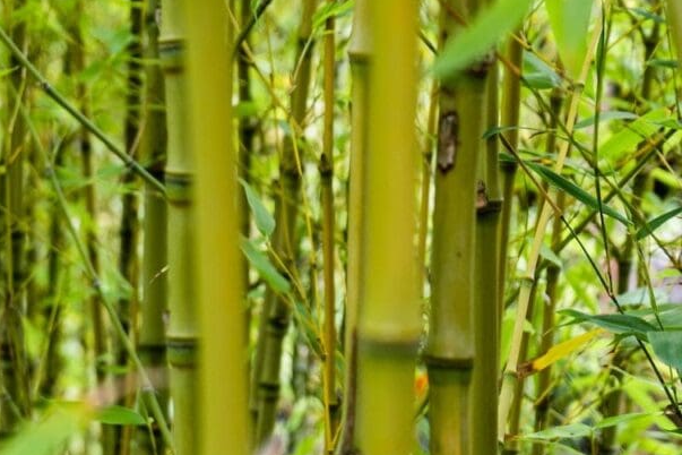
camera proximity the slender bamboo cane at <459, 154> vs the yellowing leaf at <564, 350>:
the slender bamboo cane
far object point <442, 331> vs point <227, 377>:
point <442, 331>
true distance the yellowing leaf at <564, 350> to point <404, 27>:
62.1 cm
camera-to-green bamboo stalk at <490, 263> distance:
121.2 cm
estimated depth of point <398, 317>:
92.2 cm
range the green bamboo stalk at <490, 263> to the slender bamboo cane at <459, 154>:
17.5 cm
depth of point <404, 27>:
88.7 cm
